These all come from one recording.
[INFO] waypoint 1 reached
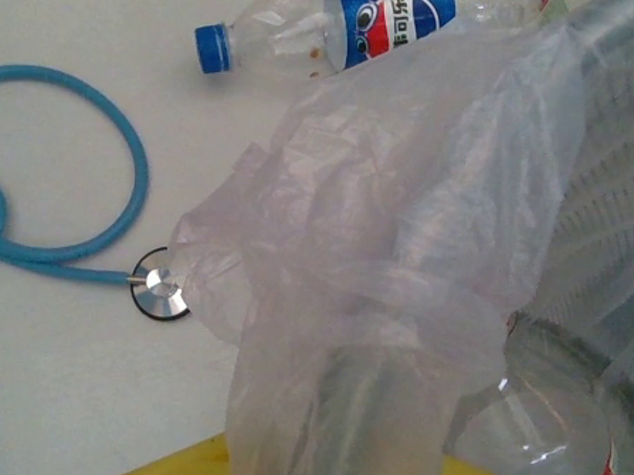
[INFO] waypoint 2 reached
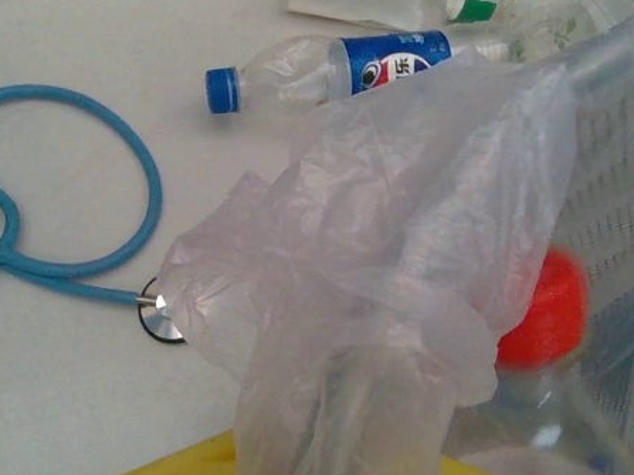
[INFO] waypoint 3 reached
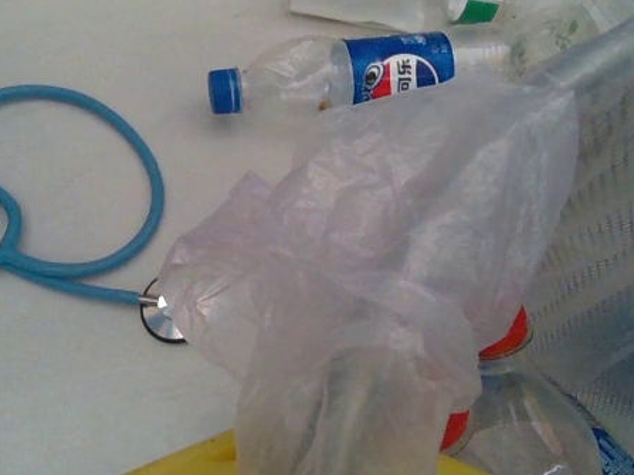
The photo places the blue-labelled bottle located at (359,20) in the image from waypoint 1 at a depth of 36 cm.
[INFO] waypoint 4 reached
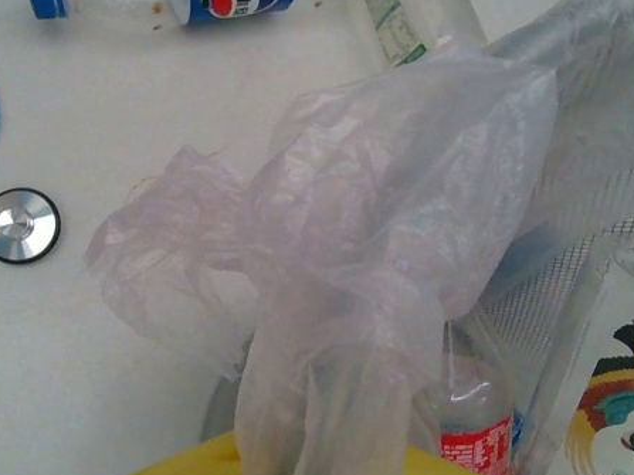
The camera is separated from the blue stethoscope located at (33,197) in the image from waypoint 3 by 36 cm.
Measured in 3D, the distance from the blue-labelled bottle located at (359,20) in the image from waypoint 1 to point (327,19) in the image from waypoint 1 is 2 cm.
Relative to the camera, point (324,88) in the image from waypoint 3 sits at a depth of 38 cm.
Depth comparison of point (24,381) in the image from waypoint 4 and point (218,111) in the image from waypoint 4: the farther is point (218,111) in the image from waypoint 4.
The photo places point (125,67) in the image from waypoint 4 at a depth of 37 cm.
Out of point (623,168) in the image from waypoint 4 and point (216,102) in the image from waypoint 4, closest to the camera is point (623,168) in the image from waypoint 4.
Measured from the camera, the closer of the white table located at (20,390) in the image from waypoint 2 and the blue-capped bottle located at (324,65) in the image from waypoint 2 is the white table.
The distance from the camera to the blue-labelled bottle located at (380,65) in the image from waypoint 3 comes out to 38 cm.
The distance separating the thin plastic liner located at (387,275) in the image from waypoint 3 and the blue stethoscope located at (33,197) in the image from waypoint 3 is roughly 34 cm.
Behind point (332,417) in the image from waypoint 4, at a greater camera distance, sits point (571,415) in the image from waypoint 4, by 11 cm.
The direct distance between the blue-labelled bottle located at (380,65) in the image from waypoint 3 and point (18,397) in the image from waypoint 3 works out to 31 cm.
